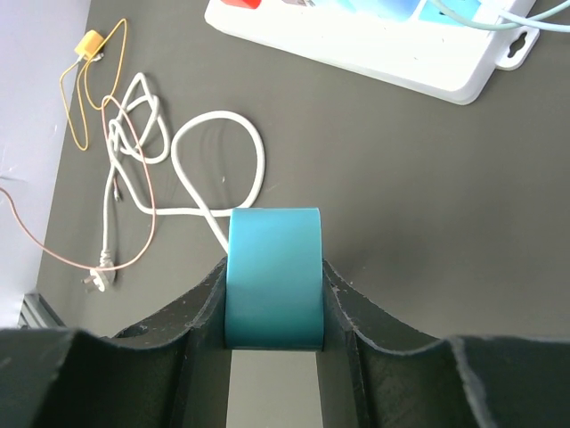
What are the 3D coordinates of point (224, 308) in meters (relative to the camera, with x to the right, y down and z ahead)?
(-0.019, 0.029, 0.110)

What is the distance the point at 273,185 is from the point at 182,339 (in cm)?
25.4

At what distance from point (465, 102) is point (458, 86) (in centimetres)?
2.0

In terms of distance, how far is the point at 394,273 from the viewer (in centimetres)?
23.2

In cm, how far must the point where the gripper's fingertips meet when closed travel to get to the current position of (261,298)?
4.3

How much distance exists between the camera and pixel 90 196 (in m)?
0.612

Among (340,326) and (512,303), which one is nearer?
(340,326)

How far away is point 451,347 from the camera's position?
0.039 metres

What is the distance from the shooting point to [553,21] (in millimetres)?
188

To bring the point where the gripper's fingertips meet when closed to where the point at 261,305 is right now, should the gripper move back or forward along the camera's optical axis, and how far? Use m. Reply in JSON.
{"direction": "back", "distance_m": 0.043}

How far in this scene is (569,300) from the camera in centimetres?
17.1

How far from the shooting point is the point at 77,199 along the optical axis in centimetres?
65.3

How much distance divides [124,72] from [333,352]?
2.044 ft

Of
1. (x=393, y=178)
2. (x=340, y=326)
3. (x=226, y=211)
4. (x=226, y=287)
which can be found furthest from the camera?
(x=226, y=211)

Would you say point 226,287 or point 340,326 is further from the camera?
point 226,287

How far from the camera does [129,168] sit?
0.517m

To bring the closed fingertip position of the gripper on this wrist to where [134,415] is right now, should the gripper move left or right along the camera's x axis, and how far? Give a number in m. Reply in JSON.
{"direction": "left", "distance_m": 0.018}

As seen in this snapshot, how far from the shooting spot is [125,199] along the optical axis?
1.698 feet

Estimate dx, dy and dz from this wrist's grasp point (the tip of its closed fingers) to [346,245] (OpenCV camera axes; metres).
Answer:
(0.049, 0.001, 0.110)

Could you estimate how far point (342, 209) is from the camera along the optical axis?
0.265 m

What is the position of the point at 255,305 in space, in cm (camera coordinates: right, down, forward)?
(-0.9, 2.7, 10.6)

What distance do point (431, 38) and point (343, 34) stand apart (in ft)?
0.221

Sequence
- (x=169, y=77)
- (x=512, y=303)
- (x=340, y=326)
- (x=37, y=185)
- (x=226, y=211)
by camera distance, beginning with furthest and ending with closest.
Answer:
(x=37, y=185) > (x=169, y=77) > (x=226, y=211) > (x=512, y=303) > (x=340, y=326)

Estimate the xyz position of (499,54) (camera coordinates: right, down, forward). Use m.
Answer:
(0.122, -0.092, 0.196)

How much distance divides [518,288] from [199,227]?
0.976 ft

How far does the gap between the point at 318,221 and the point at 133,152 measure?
447 mm

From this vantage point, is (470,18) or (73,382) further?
(470,18)
